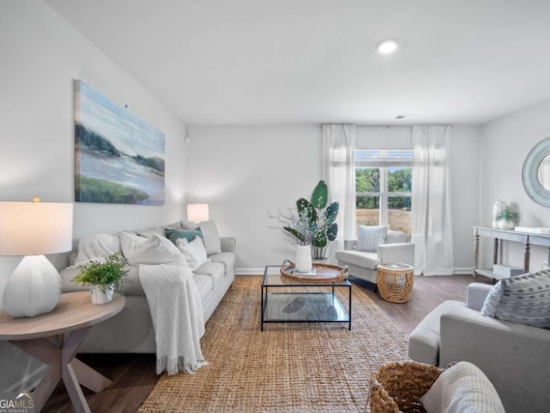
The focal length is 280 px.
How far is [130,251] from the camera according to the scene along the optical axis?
230cm

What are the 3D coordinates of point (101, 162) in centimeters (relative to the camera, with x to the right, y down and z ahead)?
(-155, -39, 251)

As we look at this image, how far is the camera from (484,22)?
2007mm

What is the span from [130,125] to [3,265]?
175cm

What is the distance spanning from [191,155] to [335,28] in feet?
10.8

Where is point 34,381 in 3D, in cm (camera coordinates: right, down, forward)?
(-153, 111, 180)

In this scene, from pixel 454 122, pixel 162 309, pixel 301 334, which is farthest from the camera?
pixel 454 122

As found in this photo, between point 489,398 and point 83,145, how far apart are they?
9.44ft

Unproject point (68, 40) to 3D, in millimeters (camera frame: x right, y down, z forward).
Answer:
(-1568, -1263, 2133)

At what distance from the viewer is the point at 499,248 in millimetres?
4219

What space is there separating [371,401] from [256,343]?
1475 millimetres

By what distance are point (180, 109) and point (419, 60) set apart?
122 inches

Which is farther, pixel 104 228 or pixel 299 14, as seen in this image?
pixel 104 228

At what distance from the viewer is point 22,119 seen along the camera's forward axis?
1766 mm

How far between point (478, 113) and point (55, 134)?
5118 millimetres

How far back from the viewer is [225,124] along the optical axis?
4.70 m

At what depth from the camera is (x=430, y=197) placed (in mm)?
4586

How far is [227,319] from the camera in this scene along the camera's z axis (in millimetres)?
2852

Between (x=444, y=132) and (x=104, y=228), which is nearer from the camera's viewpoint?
(x=104, y=228)

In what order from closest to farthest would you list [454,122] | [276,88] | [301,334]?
[301,334], [276,88], [454,122]

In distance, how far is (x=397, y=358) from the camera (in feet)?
6.95

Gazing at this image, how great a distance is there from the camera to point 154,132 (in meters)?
3.47

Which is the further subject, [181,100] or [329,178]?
[329,178]
